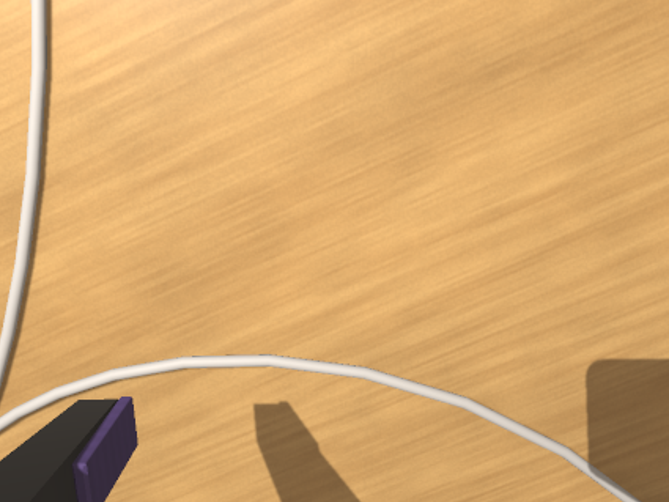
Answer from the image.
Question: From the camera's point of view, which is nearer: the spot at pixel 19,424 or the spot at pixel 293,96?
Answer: spot at pixel 293,96

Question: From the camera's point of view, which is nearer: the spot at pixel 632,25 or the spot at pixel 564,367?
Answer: spot at pixel 632,25

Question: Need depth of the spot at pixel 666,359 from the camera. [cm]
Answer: 18.6

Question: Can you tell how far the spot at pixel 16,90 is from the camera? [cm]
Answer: 16.4

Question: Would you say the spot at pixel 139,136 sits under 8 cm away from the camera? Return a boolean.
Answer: false

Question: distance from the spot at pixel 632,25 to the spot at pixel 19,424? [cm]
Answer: 20.2

